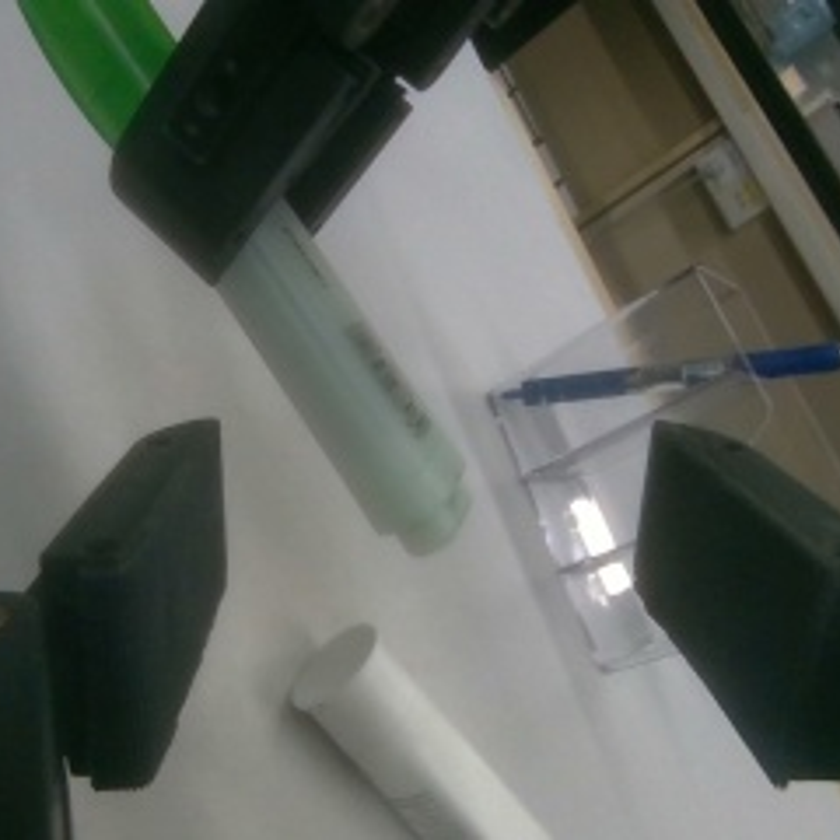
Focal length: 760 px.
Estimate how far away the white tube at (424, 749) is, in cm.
18.4
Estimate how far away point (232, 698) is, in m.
0.179
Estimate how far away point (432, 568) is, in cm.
25.3
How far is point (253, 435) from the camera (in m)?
0.222
